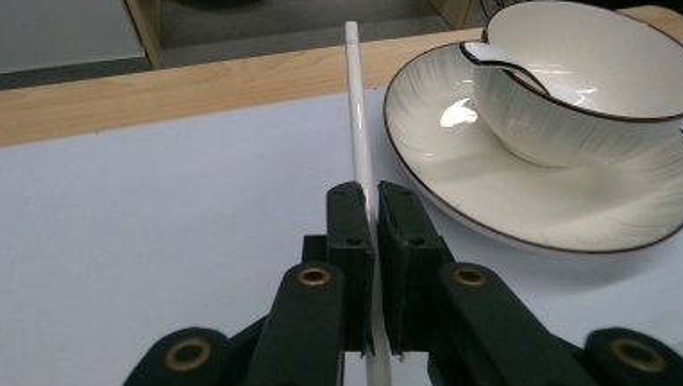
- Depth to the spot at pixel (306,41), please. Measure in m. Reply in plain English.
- Around 1.483m.
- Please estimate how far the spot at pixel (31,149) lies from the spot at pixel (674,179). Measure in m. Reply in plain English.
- My estimate is 0.390m.
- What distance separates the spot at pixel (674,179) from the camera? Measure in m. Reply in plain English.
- It's about 0.220m away.
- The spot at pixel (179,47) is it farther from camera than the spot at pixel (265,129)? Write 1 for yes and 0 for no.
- 1
